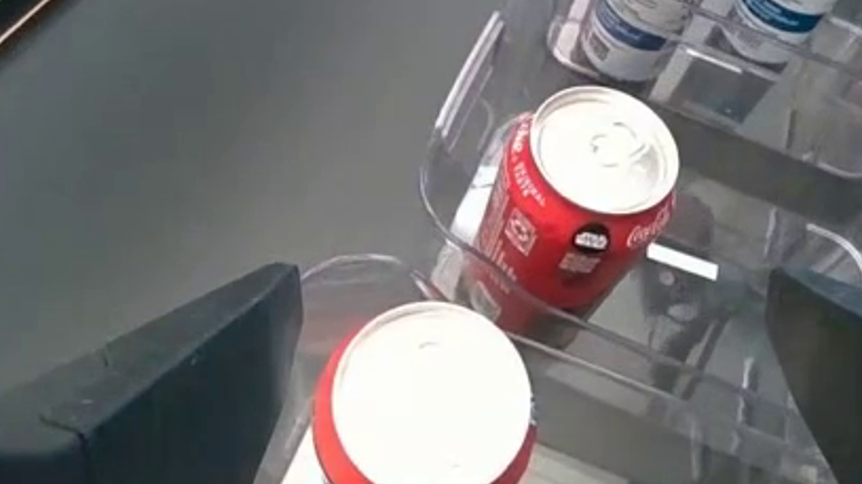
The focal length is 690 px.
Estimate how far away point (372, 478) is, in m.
0.175
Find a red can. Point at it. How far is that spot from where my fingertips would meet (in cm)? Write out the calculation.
Where the fingertips would meet: pixel (547, 297), depth ≈ 11.0 cm
Red can: pixel (425, 421), depth ≈ 18.4 cm
Ahead = object depth − fingertip depth = 18.4 − 11.0 = 7.4 cm
Right of the fingertips ≈ -2.6 cm
Down from the fingertips ≈ 4.7 cm
Straight-line distance = √(ahead² + right² + down²) = √(7.4² + (-2.6)² + 4.7²) = 9.1 cm
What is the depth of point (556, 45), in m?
0.430
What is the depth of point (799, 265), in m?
0.382
